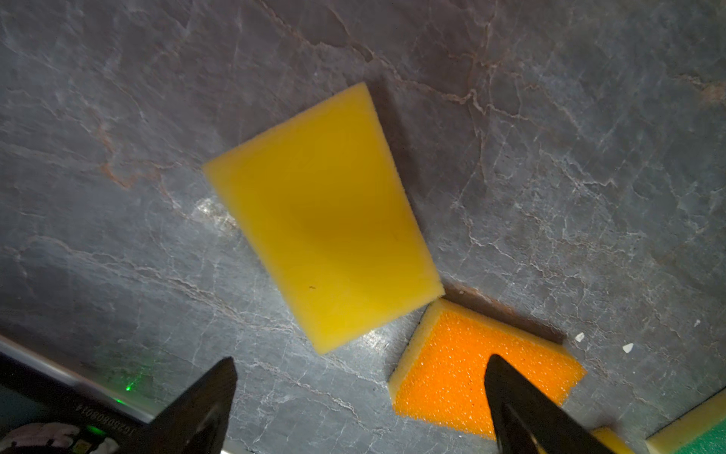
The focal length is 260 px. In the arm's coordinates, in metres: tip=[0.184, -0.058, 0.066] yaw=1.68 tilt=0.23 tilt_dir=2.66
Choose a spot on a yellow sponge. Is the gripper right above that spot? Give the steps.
Yellow sponge: at (321, 220)
Where the gripper would land: (349, 318)
Offset right in the image ≈ -0.011 m
Offset up in the image ≈ 0.046 m
Image right, in the arm's axes = (cos(yaw), sin(yaw)) = (cos(1.68), sin(1.68)) = (-0.109, 0.994)
Image up, in the arm's axes = (-sin(yaw), cos(yaw)) = (-0.994, -0.109)
Move = offset right × image right + offset up × image up = -0.011 × (-0.109, 0.994) + 0.046 × (-0.994, -0.109) = (-0.045, -0.016) m
Goal = tip + move = (0.184, -0.058) + (-0.045, -0.016) = (0.139, -0.074) m
Length of the move = √((-0.045)² + (-0.016)²) = 0.048 m
Lined up (within 0.02 m)? 0.048 ≥ 0.02, so no
